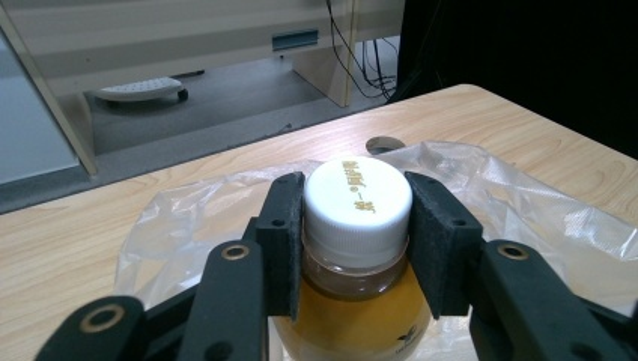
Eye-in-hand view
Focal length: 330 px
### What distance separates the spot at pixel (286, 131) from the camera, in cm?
I'd say 153.2 cm.

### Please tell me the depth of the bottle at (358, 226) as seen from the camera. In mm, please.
Maybe 77 mm.

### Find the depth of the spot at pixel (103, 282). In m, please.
0.250 m or so.

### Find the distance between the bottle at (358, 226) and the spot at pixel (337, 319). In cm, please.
Estimated: 2.7 cm.

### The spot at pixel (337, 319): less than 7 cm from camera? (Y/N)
N

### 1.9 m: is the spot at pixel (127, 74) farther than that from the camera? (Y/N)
N

